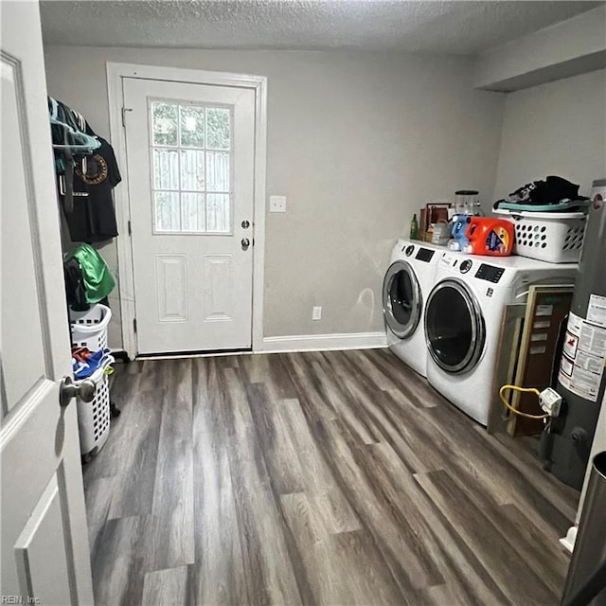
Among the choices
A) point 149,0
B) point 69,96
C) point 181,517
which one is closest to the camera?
point 181,517

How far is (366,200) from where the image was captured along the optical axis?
3.39 metres

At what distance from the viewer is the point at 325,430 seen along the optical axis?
2.41 m

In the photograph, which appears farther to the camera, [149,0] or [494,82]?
[494,82]

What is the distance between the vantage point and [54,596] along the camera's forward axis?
2.97 feet

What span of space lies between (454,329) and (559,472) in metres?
0.93

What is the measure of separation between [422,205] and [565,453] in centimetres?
211

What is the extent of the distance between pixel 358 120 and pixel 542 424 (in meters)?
2.38

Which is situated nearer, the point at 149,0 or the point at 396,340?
the point at 149,0

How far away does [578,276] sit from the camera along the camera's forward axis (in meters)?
1.97

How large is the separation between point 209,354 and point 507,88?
306cm

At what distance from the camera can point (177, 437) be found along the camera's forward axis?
2295 mm

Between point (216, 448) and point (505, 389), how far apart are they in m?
1.59

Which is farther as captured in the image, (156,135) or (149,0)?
(156,135)

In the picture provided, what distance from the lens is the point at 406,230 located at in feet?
11.5

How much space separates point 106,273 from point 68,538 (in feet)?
5.75

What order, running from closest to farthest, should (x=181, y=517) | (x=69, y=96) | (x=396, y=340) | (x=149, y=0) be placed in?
(x=181, y=517) → (x=149, y=0) → (x=69, y=96) → (x=396, y=340)

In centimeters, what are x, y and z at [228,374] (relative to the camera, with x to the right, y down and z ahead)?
(-53, 51, 308)

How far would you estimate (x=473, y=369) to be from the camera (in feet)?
8.05

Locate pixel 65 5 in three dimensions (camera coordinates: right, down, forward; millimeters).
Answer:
(-1189, -1493, 2166)

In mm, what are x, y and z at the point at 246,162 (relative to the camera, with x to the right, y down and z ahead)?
(-405, -1011, 3107)

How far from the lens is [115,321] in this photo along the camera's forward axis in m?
3.17

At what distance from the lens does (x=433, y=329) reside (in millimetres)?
2879
